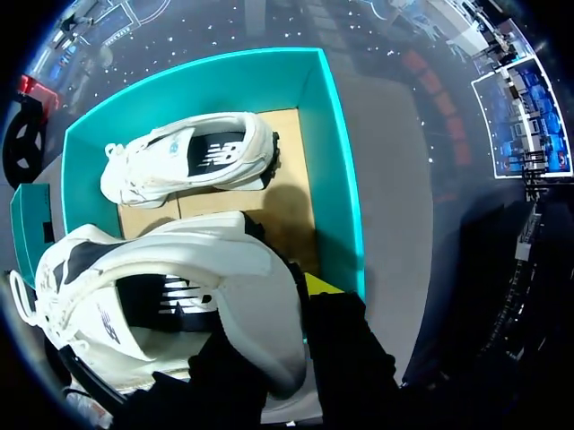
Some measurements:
When pixel (356, 142) and pixel (265, 158) are compared by camera distance, the farther is pixel (356, 142).
Along the camera's viewing axis, pixel (206, 201) is 27.0 cm out.
Pixel (138, 219) has a depth from the camera of 25.2 cm.
The z-distance from the camera to pixel (342, 101) is 30.0 cm.
Between pixel (342, 101) and pixel (356, 142), the distance is 8.2 cm.
